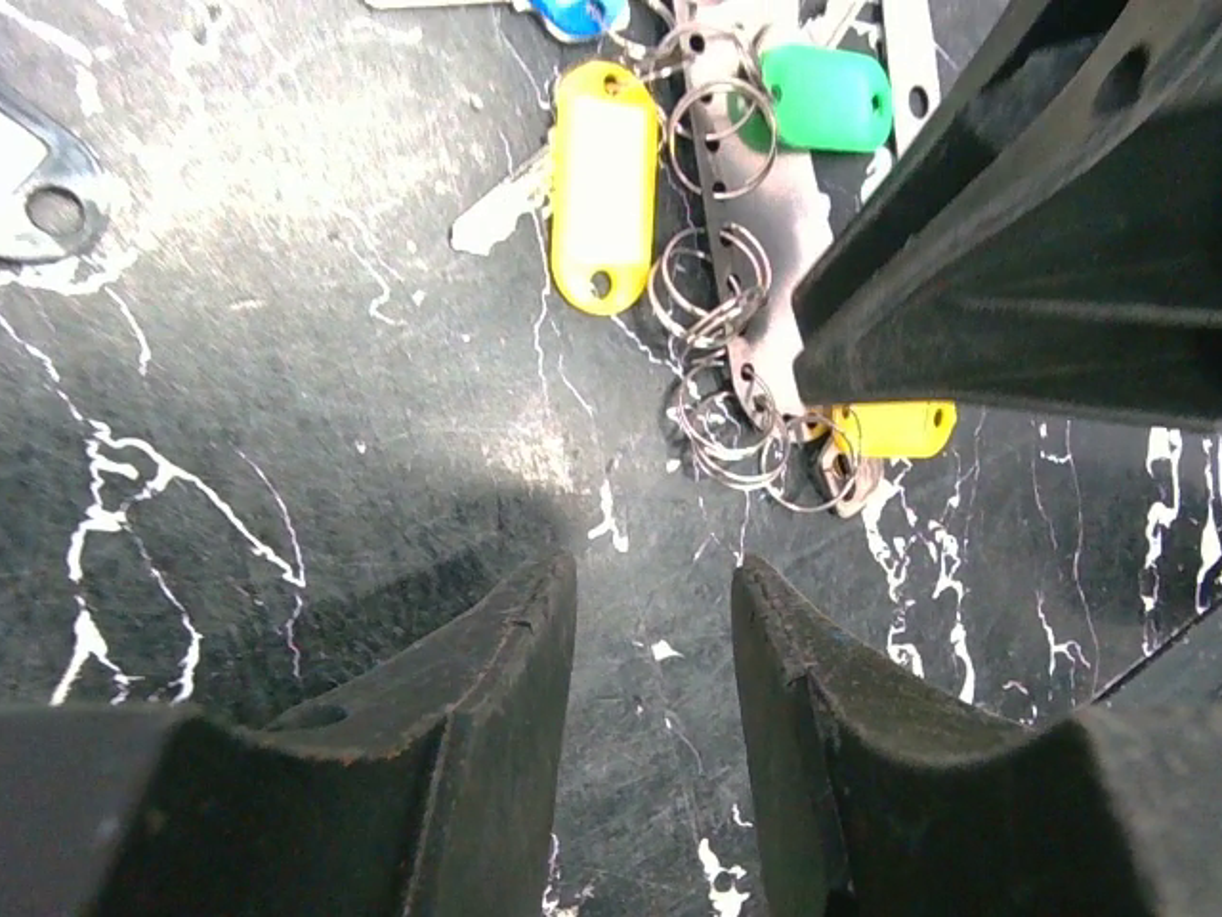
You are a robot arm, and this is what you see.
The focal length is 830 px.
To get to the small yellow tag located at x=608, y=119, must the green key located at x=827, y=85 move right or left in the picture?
Left.
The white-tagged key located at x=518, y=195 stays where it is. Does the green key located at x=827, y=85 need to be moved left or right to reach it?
Left.
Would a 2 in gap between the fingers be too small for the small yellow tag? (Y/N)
N.
